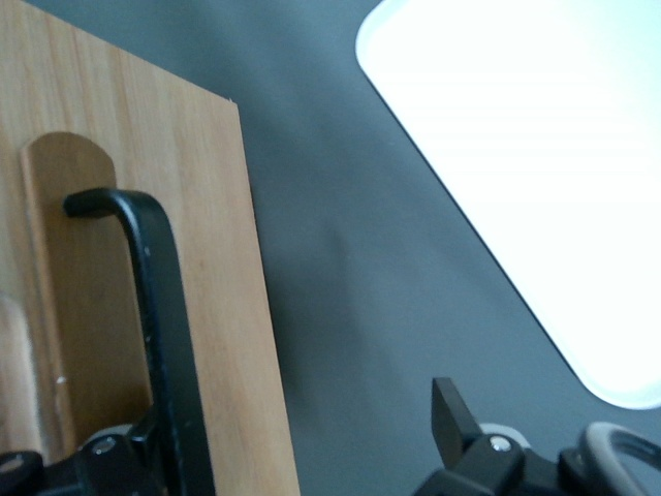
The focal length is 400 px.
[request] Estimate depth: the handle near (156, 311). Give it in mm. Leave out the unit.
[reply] 108
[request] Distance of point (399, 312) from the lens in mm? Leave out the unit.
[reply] 370
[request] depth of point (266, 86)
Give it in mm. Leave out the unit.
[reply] 407
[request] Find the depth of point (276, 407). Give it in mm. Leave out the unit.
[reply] 216
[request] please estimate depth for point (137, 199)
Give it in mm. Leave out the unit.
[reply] 117
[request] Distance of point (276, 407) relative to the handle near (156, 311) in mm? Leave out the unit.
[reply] 130
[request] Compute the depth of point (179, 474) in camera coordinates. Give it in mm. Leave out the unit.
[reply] 106
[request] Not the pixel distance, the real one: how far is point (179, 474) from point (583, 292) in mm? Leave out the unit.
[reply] 312
